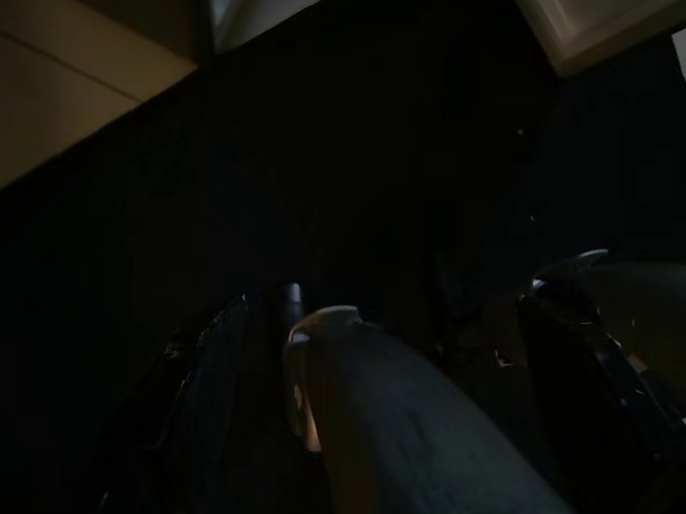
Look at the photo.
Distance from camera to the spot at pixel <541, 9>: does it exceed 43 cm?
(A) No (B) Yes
(B)
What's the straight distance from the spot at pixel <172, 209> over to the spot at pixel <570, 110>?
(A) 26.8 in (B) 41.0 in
(A)
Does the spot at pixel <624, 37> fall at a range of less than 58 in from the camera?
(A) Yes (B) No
(A)
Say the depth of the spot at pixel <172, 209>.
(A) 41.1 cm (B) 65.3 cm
(B)
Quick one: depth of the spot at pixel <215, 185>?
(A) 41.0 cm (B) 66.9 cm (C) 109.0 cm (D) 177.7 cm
(B)
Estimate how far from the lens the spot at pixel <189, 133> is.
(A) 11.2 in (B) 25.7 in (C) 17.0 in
(B)
